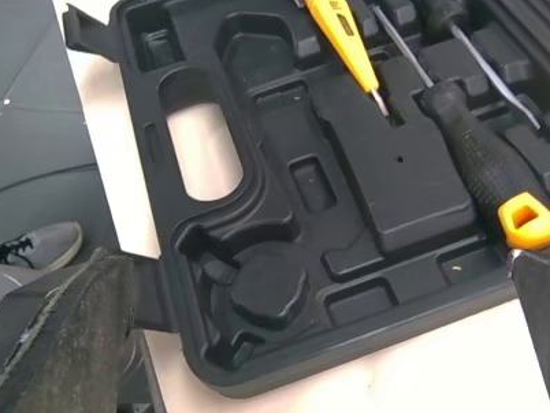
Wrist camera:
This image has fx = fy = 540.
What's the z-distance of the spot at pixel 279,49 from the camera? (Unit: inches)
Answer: Its depth is about 11.5 in.
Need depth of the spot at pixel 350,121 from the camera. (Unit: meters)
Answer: Roughly 0.248 m.
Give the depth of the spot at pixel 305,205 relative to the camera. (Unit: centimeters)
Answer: Looks like 23.7 cm.
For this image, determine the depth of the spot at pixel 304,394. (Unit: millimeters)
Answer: About 206 mm.
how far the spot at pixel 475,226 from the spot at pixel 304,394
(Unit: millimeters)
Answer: Estimated: 96 mm.
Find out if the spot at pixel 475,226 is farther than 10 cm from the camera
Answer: yes
